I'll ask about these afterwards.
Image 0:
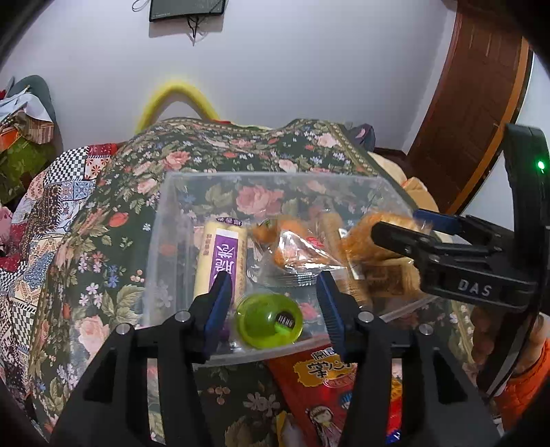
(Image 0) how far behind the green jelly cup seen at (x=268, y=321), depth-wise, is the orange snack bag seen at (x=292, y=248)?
4.7 centimetres
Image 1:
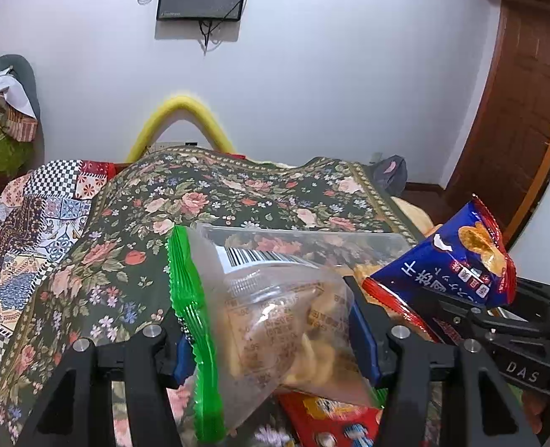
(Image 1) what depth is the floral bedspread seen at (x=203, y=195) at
40.5 centimetres
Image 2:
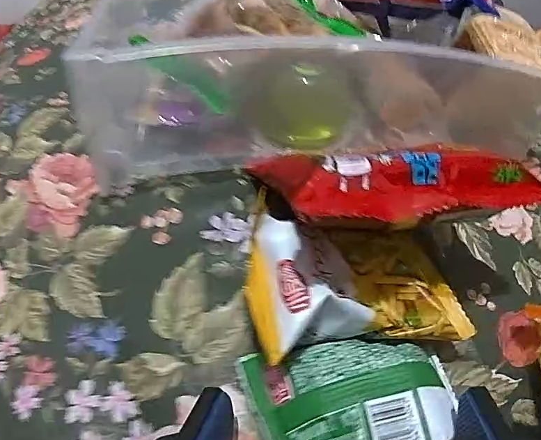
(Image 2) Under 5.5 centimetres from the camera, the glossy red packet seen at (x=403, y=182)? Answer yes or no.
no
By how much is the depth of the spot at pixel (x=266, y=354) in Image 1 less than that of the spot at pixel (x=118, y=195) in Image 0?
16.3 centimetres
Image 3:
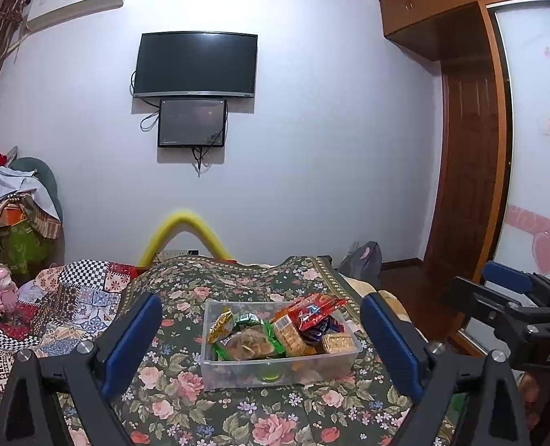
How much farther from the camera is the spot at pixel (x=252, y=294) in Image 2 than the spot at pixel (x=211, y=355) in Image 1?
5.9 centimetres
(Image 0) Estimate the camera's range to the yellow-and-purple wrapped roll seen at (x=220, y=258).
18.0 centimetres
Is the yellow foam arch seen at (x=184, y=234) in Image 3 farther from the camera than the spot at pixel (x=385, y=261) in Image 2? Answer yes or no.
yes
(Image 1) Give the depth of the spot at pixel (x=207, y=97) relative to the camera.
116.7 centimetres
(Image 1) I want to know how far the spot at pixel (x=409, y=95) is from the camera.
138.5 centimetres
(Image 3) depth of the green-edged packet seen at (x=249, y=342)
36.6 centimetres
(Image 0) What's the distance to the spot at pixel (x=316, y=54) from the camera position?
100.6 centimetres
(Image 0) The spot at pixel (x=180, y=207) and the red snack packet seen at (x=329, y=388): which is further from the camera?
the spot at pixel (x=180, y=207)
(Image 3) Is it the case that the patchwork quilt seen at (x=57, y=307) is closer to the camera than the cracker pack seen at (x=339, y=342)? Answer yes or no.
no
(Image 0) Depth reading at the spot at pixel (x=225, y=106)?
113.9 centimetres
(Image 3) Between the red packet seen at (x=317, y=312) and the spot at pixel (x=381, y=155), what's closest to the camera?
the red packet seen at (x=317, y=312)
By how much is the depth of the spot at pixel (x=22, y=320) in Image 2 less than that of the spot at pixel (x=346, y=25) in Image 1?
87.9 centimetres
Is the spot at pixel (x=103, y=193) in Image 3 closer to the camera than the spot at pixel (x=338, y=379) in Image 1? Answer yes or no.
no
